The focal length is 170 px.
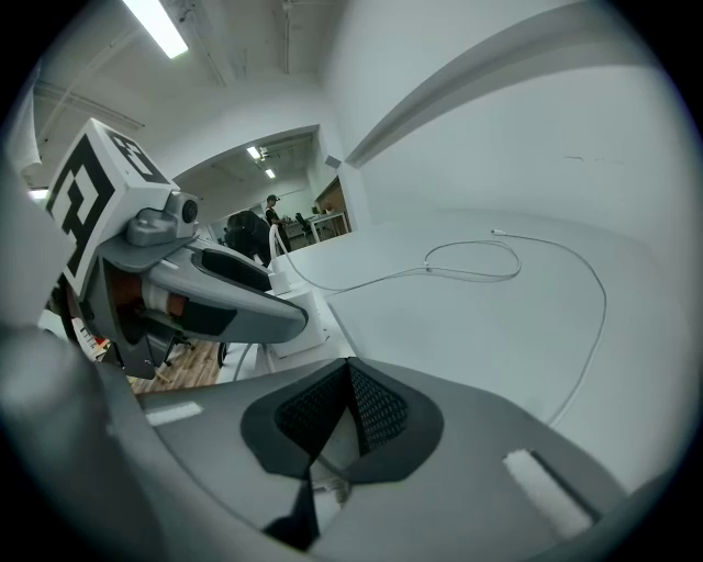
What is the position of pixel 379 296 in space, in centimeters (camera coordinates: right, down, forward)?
(3.9, 2.9, 23.7)

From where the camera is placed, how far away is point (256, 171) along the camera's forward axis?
3878 millimetres

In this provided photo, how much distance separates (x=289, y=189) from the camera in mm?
4313

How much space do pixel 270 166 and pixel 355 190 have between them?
137.28 inches

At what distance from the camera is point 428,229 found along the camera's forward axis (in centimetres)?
50.7

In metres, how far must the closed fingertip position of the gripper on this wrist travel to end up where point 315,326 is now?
0.038

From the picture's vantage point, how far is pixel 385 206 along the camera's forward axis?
72.77 inches

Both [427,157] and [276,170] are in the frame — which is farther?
[276,170]

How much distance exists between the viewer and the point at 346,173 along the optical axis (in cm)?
215.7

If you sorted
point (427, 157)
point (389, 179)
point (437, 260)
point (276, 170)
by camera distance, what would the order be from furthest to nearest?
1. point (276, 170)
2. point (389, 179)
3. point (427, 157)
4. point (437, 260)

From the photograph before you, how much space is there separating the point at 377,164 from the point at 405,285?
1886mm

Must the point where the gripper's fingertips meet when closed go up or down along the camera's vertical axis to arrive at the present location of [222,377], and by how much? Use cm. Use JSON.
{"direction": "down", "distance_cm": 6.2}

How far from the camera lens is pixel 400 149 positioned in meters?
1.175

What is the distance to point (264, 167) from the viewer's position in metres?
3.858

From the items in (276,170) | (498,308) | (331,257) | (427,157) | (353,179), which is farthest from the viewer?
(276,170)

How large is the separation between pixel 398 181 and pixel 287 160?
14.022ft

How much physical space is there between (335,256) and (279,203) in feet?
15.952

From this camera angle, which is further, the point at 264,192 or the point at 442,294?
the point at 264,192

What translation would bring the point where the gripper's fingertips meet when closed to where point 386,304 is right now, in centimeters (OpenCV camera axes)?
(5.1, -1.6, 11.0)

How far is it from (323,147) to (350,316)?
2752mm

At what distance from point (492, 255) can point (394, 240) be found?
274 mm

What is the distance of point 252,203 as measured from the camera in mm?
4132

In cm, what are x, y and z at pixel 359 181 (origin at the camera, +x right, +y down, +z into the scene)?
(10.1, -140.5, 222.2)

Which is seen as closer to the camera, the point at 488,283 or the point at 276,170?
the point at 488,283

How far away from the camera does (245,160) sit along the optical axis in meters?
3.614

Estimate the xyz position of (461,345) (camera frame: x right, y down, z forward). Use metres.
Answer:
(0.100, 0.063, 0.129)

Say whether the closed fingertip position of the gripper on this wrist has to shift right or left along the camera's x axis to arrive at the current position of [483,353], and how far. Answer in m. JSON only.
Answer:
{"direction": "right", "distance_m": 0.121}
